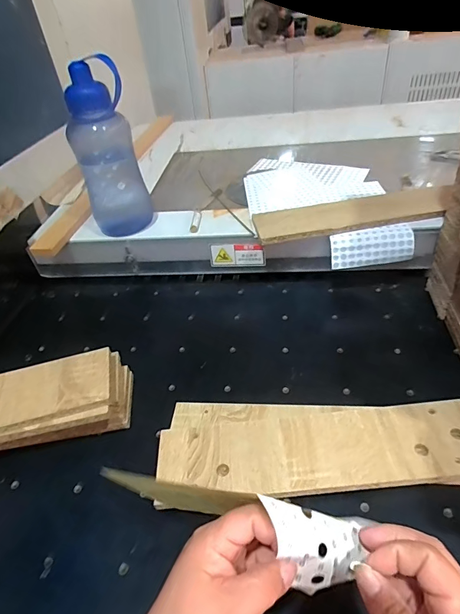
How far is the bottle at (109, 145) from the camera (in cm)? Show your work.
Opposite edges: (82, 59), (127, 236)
True size ≈ 31.8 cm
Size in the image = √((127 − 82)² + (236 − 59)²) = 183 px
Focal length ≈ 380 px
Depth = focal length × true size / size in the image = 380 × 31.8 / 183 = 66.0 cm
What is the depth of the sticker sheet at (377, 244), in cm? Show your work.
Opposite edges: (330, 254), (414, 240)
True size ≈ 14.2 cm
Size in the image = √((414 − 330)² + (254 − 240)²) = 85 px
Depth = focal length × true size / size in the image = 380 × 14.2 / 85 = 63.5 cm
